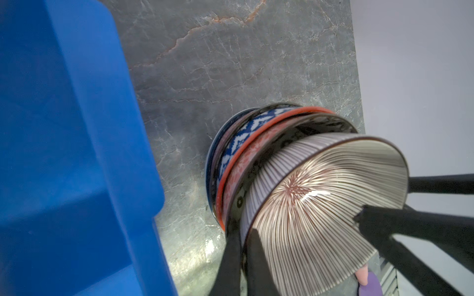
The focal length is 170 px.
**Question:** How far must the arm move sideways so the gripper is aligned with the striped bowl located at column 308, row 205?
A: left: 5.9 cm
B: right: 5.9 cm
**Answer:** B

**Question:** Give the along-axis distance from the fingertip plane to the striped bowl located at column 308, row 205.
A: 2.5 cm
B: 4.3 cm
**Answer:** B

